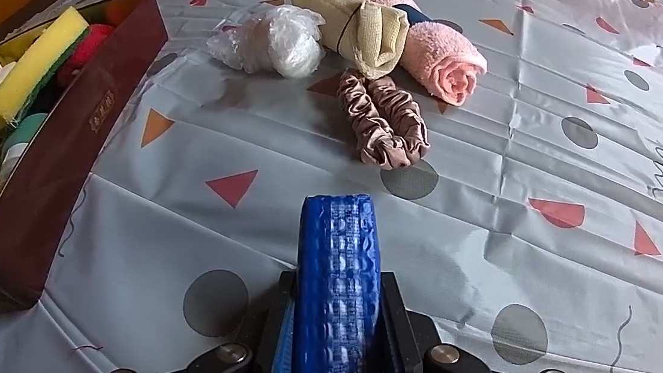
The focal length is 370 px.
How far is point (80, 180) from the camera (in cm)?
19.4
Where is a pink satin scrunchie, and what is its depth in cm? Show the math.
Location: (383, 113)
Endpoints: (352, 127), (416, 103)
Span in pixels = sqrt((416 - 352)^2 + (127 - 103)^2) = 68 px
Actual span ≈ 3.9 cm
Distance from the camera = focal length * actual span / span in pixels = 370 * 3.9 / 68 = 21.2 cm
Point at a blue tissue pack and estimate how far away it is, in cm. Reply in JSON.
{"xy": [336, 364], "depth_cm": 9.0}
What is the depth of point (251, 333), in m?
0.086
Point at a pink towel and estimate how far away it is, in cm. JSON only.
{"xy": [439, 56], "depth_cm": 20.3}
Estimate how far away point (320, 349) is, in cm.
9.3
